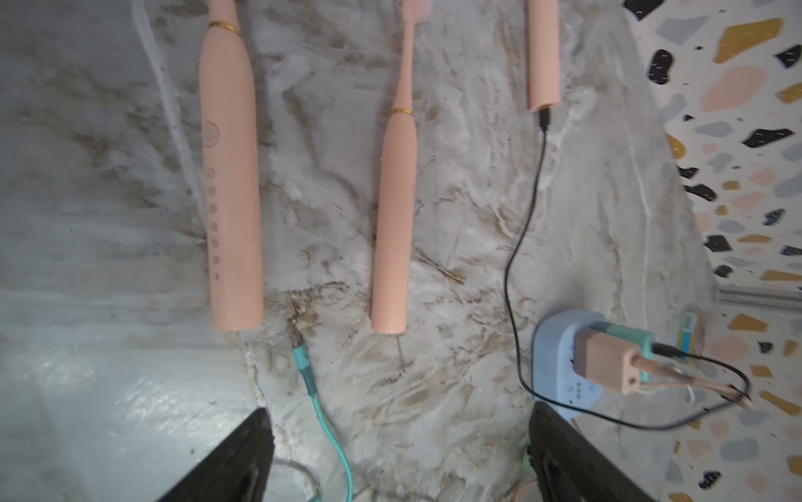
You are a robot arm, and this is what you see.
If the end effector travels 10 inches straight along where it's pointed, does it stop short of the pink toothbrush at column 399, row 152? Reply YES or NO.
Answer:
NO
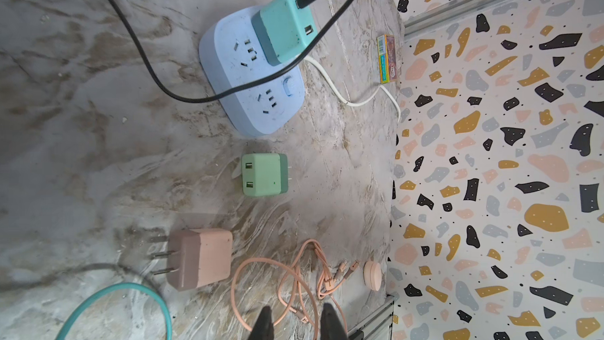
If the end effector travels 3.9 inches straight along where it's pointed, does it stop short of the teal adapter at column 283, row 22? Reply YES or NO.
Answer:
YES
